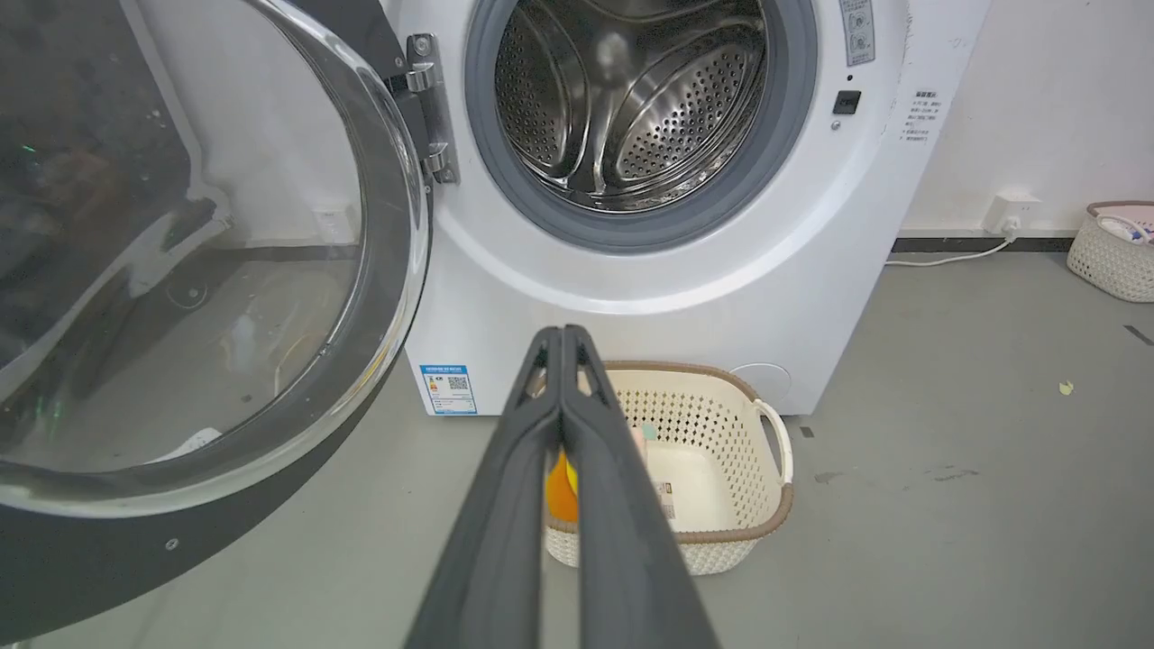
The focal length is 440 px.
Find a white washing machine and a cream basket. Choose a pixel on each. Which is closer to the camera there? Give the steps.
White washing machine: pixel (587, 228), depth ≈ 51.9 cm
Cream basket: pixel (727, 503), depth ≈ 58.3 cm
Compare the depths: 51.9 < 58.3
Closer: white washing machine
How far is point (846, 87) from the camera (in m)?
0.413
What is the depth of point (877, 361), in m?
0.810
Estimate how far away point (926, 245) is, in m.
1.077
